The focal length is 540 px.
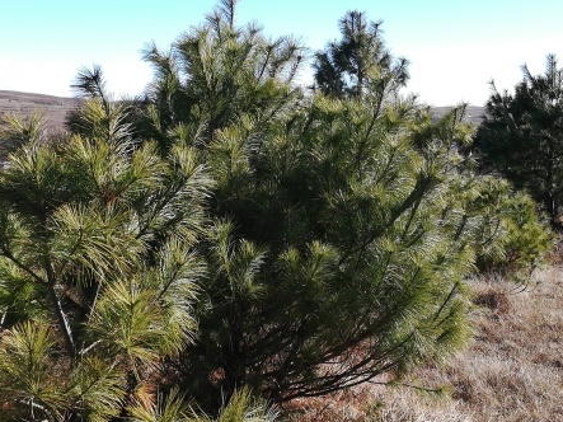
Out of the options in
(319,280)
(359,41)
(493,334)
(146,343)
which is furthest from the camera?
(359,41)

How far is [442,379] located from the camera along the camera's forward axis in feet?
19.9

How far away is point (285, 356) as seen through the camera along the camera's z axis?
14.1 ft

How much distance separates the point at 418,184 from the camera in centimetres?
352

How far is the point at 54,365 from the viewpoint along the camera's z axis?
2.32 metres

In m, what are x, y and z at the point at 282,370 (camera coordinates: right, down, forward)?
(0.00, 1.12, 3.93)

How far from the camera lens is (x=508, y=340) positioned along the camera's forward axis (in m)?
7.18

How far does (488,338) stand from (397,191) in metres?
4.31

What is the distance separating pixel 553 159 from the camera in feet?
40.2

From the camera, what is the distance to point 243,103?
3919 millimetres

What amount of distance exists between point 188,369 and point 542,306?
650 cm

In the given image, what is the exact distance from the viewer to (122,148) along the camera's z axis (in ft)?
8.05

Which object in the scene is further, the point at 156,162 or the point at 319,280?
the point at 319,280

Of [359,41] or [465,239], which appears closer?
[465,239]

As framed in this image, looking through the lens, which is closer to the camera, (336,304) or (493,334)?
(336,304)

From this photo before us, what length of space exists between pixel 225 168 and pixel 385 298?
133 centimetres

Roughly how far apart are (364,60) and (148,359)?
9.67 m

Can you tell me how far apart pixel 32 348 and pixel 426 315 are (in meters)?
2.59

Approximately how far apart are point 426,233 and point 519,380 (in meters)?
3.11

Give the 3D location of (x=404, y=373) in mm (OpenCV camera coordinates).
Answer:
(911, 1195, 4182)

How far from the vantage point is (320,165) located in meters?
3.78

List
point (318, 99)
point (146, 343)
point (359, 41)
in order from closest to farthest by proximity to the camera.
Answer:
point (146, 343)
point (318, 99)
point (359, 41)

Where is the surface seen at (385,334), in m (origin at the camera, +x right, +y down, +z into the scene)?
(0.68, 0.81, 3.70)
